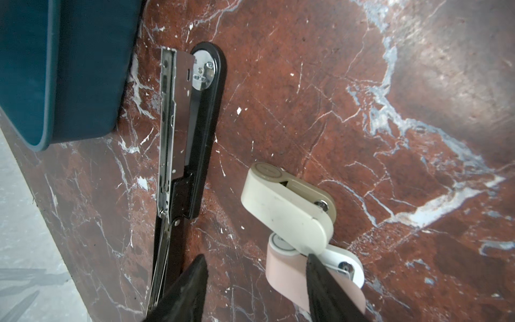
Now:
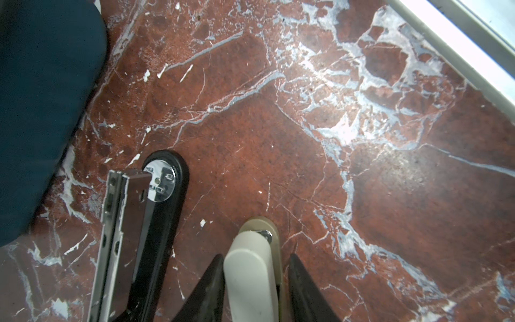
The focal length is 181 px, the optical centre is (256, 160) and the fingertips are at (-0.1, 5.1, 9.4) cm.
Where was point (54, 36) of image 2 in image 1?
out of view
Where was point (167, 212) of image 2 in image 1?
[210, 99]
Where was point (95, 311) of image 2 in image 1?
[162, 171]
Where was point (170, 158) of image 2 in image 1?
[210, 48]
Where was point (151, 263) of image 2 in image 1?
[199, 144]
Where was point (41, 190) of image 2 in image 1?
[120, 93]
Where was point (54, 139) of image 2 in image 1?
[122, 40]
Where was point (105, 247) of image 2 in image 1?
[165, 121]
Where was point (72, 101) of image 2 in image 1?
[131, 2]
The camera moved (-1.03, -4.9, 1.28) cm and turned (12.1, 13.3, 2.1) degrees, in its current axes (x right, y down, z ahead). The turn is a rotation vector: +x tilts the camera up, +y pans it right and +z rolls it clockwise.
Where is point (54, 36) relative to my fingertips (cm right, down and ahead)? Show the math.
Same point in image 1: out of view, so can't triangulate
Depth by eye ~ 11.3 cm
Right of the camera ~ -12.7 cm
Down from the camera ~ -7.2 cm
Offset = (right, down, depth) - fingertips = (-12.7, -7.2, 11.3) - (-0.1, 5.1, 9.4) = (-12.6, -12.3, 1.9) cm
Would closing now pinch that exact spot? no
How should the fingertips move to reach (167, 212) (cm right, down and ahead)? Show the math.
Same point in image 1: (210, 99)
Lens distortion: small, but non-square pixels can throw off triangulation
Depth by eye ~ 13.0 cm
Right of the camera ~ -6.4 cm
Down from the camera ~ 3.5 cm
Offset = (right, down, depth) - fingertips = (-6.4, 3.5, 13.0) - (-0.1, 5.1, 9.4) = (-6.3, -1.6, 3.6) cm
Would closing now pinch that exact spot? no
